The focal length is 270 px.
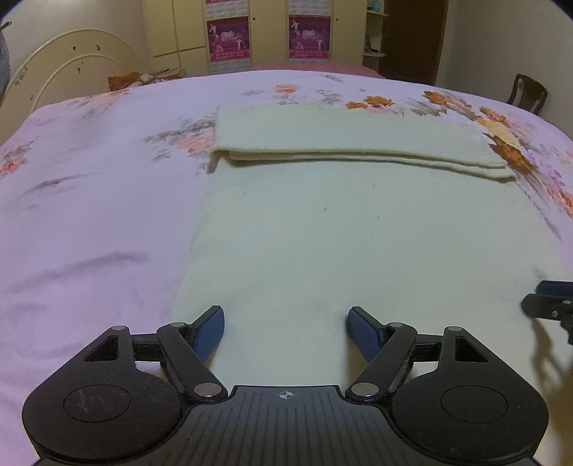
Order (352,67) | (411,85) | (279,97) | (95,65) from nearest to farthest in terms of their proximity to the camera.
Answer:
(279,97) < (411,85) < (95,65) < (352,67)

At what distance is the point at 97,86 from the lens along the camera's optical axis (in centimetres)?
119.4

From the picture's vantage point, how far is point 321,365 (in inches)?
5.27

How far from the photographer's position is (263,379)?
0.129 metres

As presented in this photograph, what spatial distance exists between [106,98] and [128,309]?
23.48 inches

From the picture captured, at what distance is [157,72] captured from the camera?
194.5 cm

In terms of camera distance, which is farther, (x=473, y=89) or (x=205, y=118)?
(x=473, y=89)

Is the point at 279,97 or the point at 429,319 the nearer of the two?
the point at 429,319

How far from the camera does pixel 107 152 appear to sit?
0.995 ft

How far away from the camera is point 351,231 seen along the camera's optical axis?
0.651 feet

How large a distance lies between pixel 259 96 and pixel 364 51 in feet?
8.602

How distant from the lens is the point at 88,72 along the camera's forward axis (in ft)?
3.446

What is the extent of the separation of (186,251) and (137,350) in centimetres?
11.0

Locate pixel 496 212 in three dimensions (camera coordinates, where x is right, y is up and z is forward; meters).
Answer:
(0.219, 0.037, 0.215)

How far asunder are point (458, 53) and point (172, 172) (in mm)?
3632

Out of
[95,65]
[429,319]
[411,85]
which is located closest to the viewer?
[429,319]

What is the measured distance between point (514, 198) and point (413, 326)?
0.241 m

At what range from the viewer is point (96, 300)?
15.5 cm

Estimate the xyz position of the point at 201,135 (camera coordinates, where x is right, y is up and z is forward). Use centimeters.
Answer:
(-11.3, 14.7, 31.7)

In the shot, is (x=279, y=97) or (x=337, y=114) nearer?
(x=337, y=114)

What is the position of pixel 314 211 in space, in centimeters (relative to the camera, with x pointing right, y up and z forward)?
(2.2, 2.9, 21.1)

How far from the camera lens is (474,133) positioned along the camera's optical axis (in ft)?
1.107

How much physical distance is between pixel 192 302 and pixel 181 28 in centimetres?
278.4
